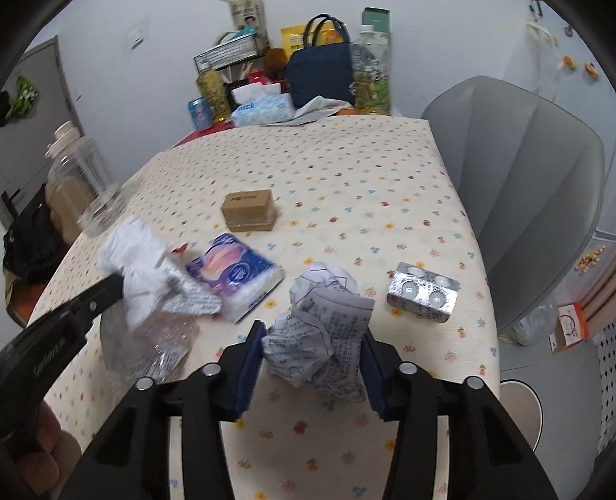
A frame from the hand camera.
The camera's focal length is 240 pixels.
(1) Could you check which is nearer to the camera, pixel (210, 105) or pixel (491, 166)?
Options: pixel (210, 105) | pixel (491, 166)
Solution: pixel (491, 166)
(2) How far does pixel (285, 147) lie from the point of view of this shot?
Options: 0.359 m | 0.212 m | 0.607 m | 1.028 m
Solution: 0.359 m
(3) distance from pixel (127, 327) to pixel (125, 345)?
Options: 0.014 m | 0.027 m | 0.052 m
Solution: 0.014 m
